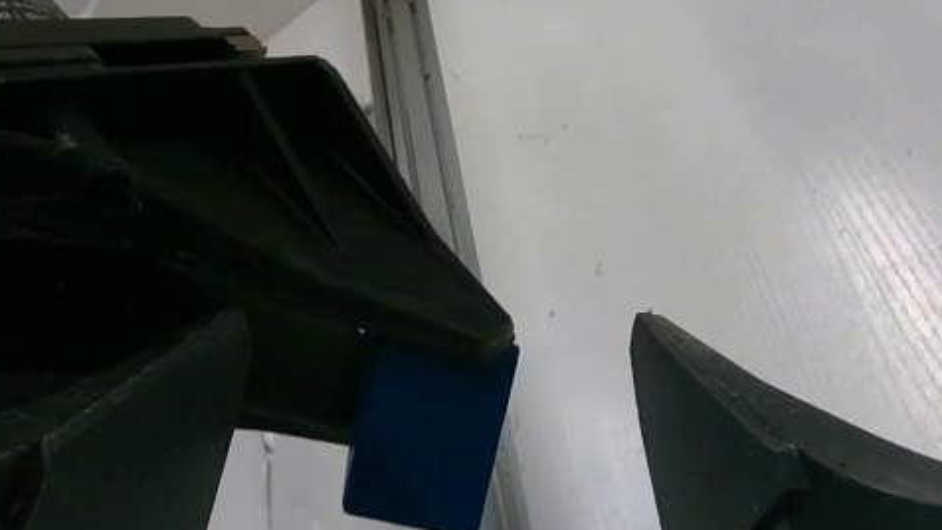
In this picture, how far from the camera is the dark blue block? Report lengths in m. Leave out the unit.

0.160

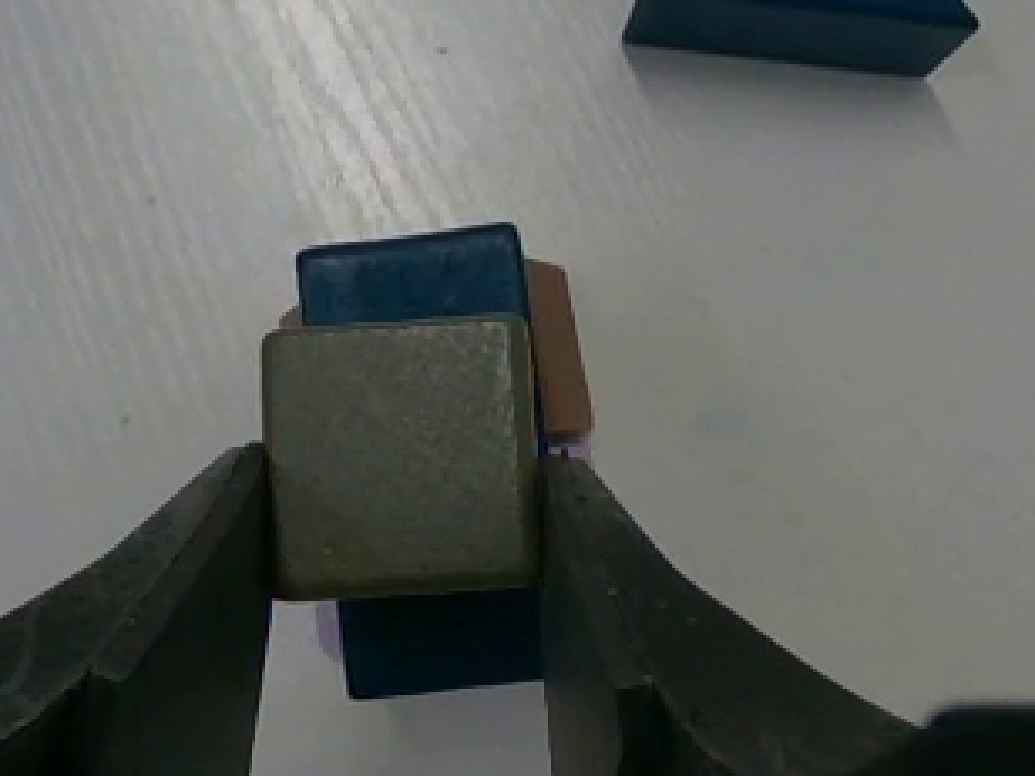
In this picture, how far from the camera is the grey block? Report lengths in m. Leave out the unit.

0.138

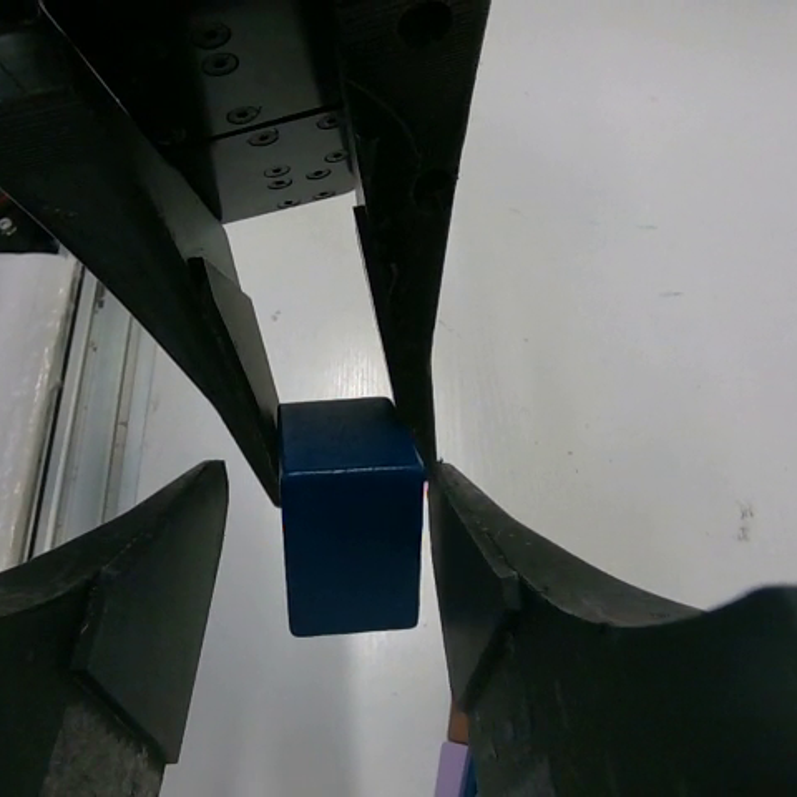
In this picture, how far from the camera is the dark blue block? Report lengths in m. Leave out the unit.

0.132

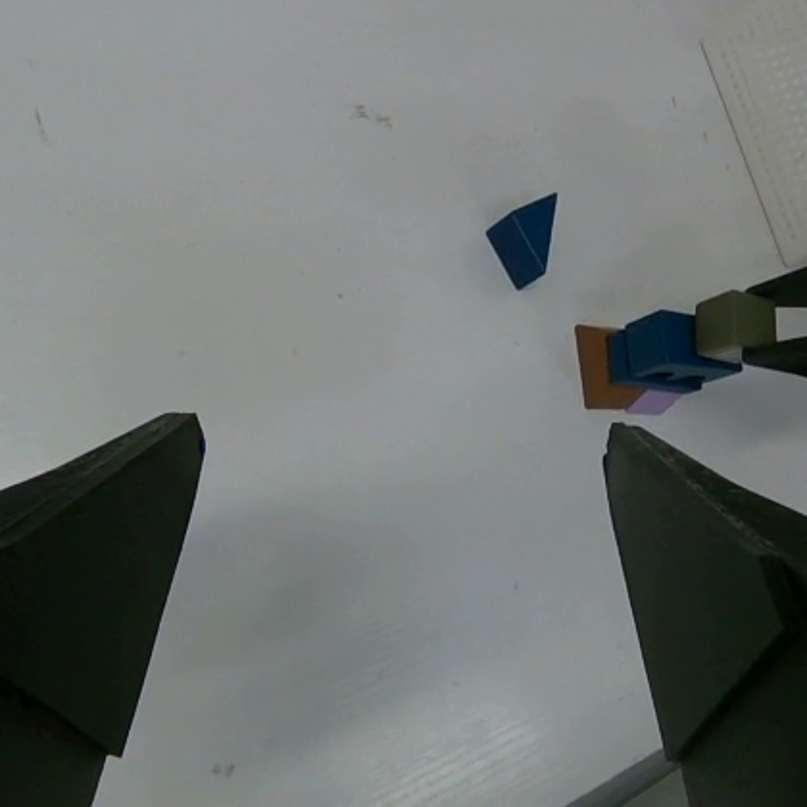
In this picture, how far from the camera is the dark blue block at pixel x=519, y=239? Report lengths in m. Leave out the unit.

0.429

